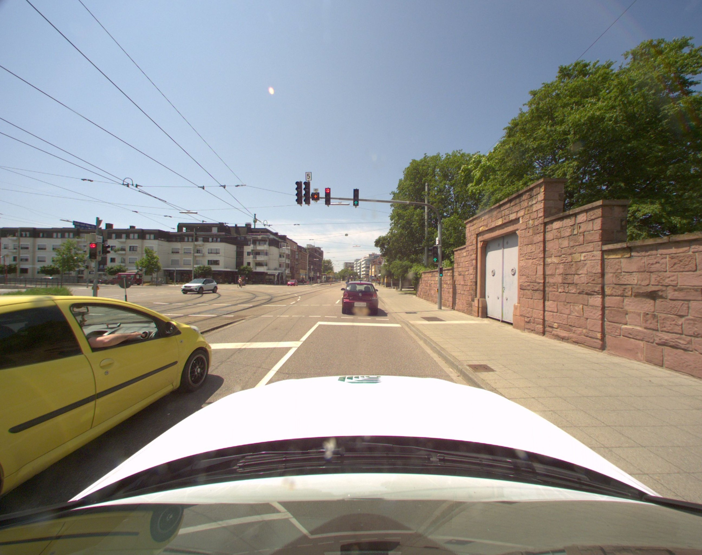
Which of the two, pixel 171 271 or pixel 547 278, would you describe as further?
pixel 171 271

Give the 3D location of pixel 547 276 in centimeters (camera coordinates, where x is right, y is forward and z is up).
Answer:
(469, 643, 0)

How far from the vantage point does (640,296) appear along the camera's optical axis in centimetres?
432

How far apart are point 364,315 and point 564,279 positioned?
710cm

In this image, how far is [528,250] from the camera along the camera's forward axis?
7.09 meters

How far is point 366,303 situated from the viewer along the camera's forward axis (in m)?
11.0

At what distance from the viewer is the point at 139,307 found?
2.91 metres

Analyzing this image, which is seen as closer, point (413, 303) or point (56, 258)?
point (413, 303)

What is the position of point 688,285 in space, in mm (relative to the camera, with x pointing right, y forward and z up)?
(4671, 3689, -130)

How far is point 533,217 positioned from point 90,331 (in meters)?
8.60

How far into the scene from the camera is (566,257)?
580 cm

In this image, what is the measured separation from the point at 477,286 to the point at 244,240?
69520 mm

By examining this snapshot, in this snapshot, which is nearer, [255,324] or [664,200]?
[255,324]

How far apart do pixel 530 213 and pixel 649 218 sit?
5394mm

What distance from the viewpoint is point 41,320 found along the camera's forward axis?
87.8 inches

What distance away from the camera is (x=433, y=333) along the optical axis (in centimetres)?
703

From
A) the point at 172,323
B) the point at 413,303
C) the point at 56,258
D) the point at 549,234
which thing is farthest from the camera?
the point at 56,258

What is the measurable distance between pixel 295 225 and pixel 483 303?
14.3m

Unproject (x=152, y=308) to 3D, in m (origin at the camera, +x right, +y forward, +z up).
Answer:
(-2.42, 3.12, -0.38)

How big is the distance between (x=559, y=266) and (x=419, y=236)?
19460 mm

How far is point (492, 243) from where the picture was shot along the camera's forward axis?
959 cm

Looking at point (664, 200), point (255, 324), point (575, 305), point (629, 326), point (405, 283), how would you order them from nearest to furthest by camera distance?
point (629, 326) → point (575, 305) → point (255, 324) → point (664, 200) → point (405, 283)

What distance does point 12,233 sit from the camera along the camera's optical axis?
6123cm
